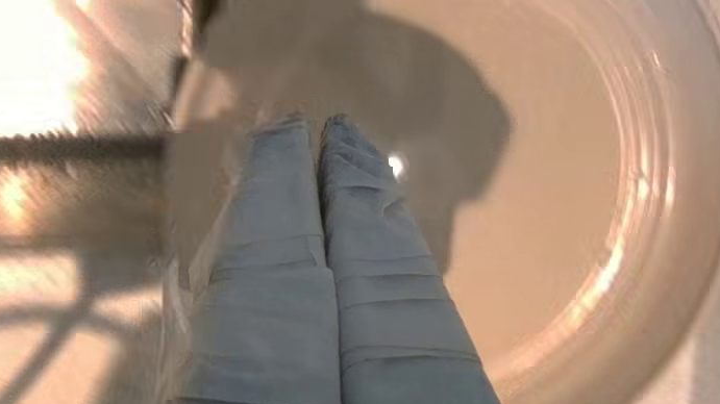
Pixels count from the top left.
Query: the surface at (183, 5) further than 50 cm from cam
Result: No
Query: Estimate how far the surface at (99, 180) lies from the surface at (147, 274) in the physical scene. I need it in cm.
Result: 3.7 cm
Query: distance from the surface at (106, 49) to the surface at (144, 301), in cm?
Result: 9.0 cm
